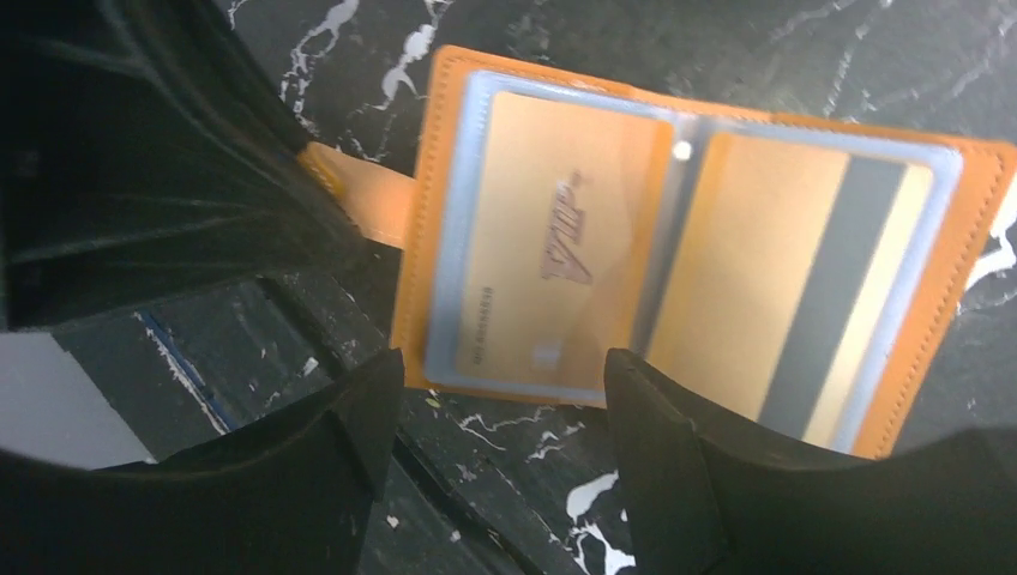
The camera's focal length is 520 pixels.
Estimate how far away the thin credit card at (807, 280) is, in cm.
14.0
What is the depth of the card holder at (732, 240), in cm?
14.6
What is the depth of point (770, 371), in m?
0.151
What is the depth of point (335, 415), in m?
0.094
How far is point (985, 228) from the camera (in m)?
0.138
